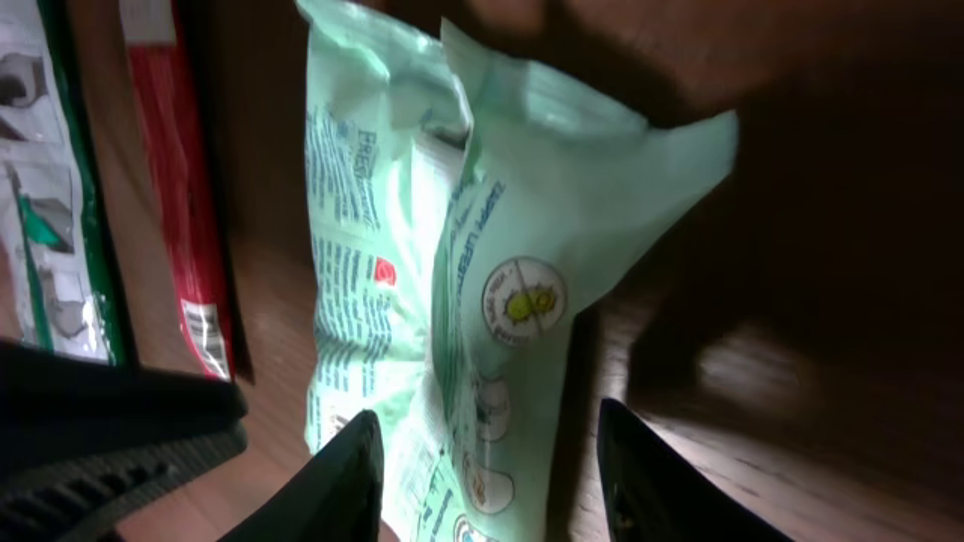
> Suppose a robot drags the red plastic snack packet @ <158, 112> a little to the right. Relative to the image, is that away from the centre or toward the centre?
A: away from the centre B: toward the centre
B
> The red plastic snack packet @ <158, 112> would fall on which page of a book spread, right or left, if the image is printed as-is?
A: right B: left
B
